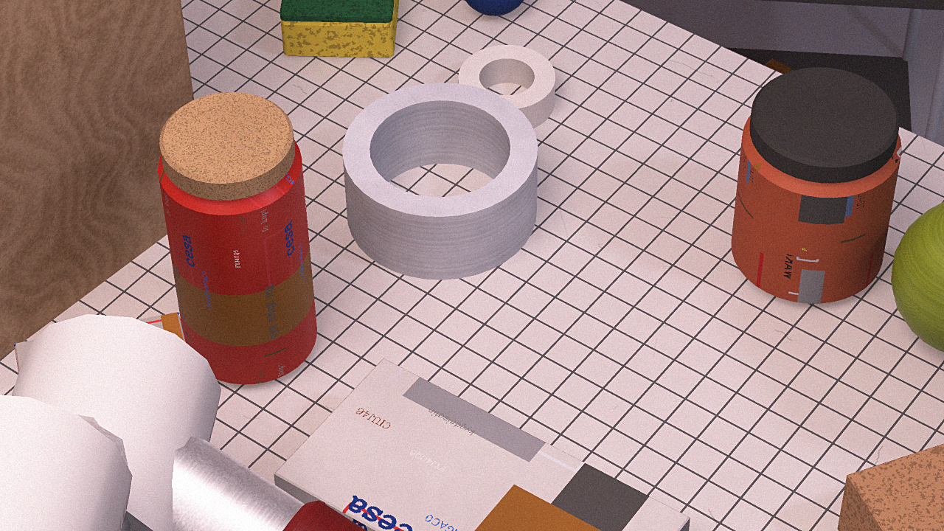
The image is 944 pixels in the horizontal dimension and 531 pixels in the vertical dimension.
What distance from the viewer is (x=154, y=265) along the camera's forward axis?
122.1 cm

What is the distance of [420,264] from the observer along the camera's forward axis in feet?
3.95

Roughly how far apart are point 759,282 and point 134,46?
13.75 inches

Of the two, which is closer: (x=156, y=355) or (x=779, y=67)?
(x=156, y=355)

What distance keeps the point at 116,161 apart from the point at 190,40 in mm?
197

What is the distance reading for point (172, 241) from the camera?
1.10m

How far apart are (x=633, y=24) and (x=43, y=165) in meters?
0.40

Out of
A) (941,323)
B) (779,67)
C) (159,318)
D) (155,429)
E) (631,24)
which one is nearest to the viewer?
(155,429)

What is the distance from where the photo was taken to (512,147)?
1.21 m

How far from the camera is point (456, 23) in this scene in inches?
53.47

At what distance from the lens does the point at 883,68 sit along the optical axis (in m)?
2.42

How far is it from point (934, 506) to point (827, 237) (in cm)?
16.7

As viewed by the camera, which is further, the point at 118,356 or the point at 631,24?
the point at 631,24

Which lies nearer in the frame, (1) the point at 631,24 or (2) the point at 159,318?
(2) the point at 159,318

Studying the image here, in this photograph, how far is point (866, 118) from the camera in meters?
1.14

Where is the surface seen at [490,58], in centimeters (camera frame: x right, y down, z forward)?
(1.0, -12.0, 130.7)

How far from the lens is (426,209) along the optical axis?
1.18 meters

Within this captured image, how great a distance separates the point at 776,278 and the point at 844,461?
4.42 inches

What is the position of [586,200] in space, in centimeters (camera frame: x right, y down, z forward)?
(6.4, -3.6, 125.2)

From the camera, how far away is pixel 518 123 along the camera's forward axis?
1.23 meters

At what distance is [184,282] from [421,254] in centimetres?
14.3

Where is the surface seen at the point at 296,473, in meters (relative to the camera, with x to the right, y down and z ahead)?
(-0.084, 0.099, 1.070)

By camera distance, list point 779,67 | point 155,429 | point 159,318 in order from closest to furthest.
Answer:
point 155,429 < point 159,318 < point 779,67
